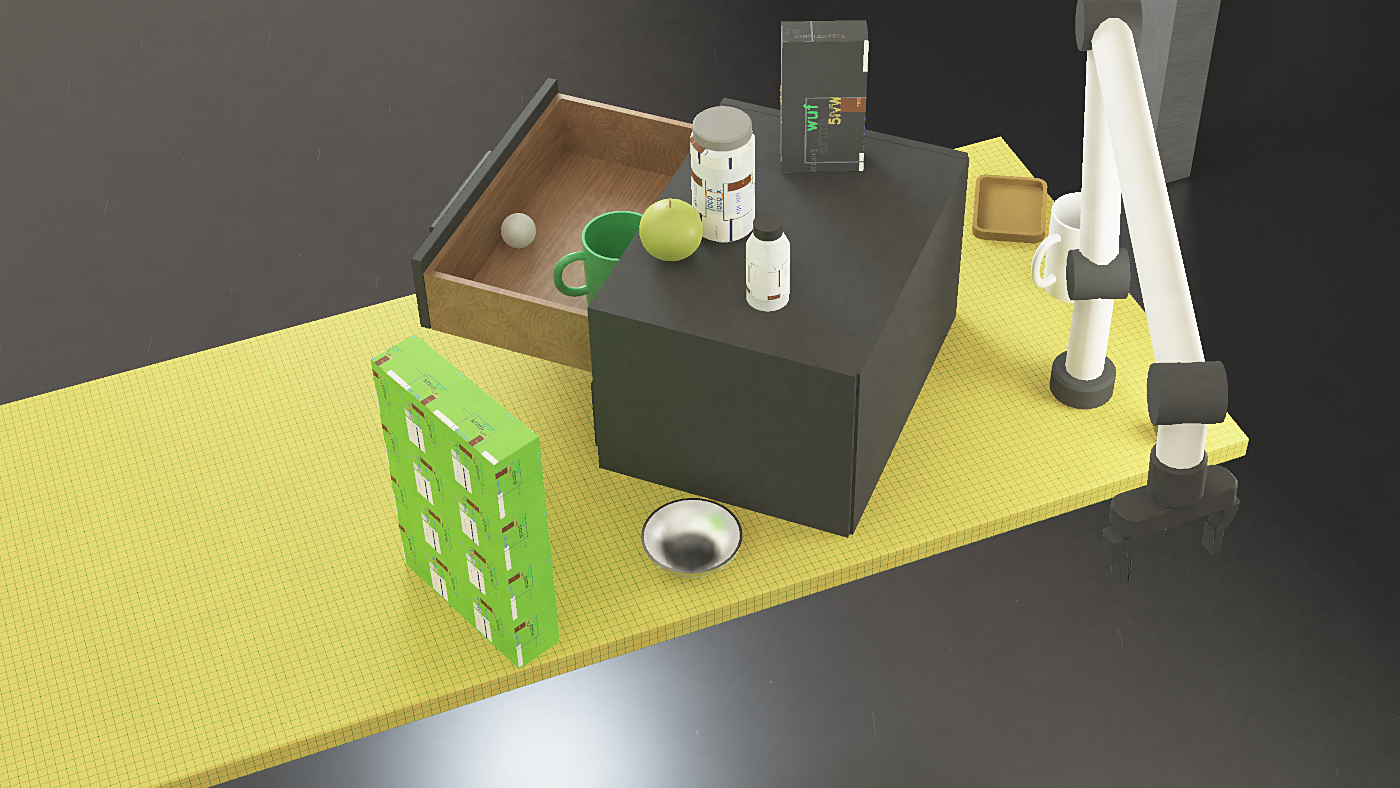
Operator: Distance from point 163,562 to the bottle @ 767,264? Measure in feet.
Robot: 2.4
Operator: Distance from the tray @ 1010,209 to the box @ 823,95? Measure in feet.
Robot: 1.6
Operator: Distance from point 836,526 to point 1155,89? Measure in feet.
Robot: 5.6
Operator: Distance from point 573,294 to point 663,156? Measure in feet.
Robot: 0.8
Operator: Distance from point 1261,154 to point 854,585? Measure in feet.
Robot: 4.2
